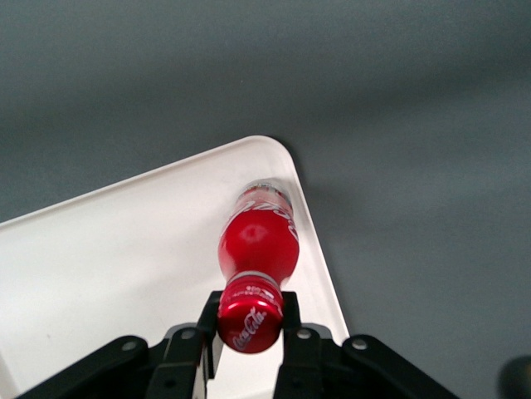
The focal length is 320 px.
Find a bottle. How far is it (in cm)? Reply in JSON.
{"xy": [259, 243], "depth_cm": 17.2}
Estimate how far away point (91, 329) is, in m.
0.336
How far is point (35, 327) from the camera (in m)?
0.337
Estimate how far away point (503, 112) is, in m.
0.297
